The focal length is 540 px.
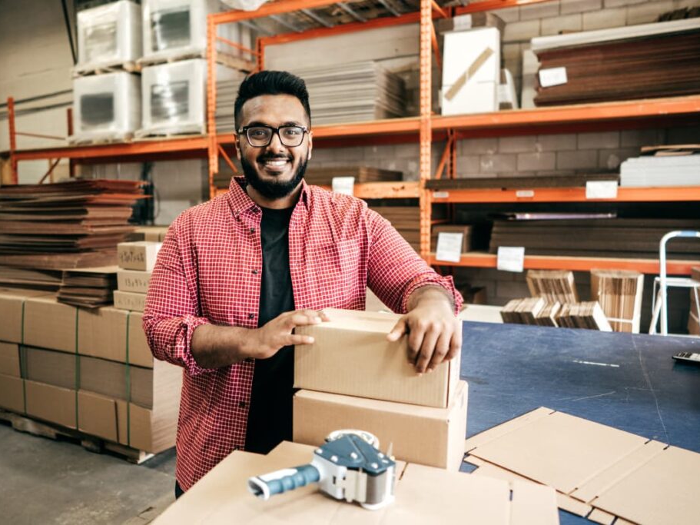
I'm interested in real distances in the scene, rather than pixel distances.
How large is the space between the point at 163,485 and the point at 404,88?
345cm

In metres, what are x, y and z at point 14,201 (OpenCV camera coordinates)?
(-2.36, -0.43, 3.72)

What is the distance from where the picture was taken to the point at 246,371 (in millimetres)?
1417

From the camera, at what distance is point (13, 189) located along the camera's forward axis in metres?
3.72

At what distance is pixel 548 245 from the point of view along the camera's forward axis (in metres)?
3.63

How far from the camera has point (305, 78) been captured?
4178 millimetres

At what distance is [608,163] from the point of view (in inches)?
156

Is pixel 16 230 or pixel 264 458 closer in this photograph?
pixel 264 458

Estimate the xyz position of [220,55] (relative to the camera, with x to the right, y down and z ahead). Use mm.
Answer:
(-1086, -1738, 4494)

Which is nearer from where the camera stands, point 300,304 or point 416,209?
point 300,304

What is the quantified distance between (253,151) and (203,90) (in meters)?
3.16

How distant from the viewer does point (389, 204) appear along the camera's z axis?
15.7 ft

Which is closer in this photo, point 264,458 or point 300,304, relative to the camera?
point 264,458

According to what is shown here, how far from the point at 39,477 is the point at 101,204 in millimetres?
1708

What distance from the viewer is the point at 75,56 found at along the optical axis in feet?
21.4

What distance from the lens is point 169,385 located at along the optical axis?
301 cm

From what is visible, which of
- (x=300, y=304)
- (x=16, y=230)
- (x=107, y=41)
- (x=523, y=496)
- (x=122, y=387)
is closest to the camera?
(x=523, y=496)

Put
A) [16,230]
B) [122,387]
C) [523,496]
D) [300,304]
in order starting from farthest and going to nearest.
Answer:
[16,230] > [122,387] > [300,304] > [523,496]

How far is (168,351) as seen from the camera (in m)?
1.33

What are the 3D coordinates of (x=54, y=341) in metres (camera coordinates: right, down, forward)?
(-1.80, 0.48, 3.23)

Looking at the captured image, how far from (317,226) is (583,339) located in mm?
1339

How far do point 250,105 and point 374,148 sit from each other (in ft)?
10.9

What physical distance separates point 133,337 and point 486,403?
2091 millimetres
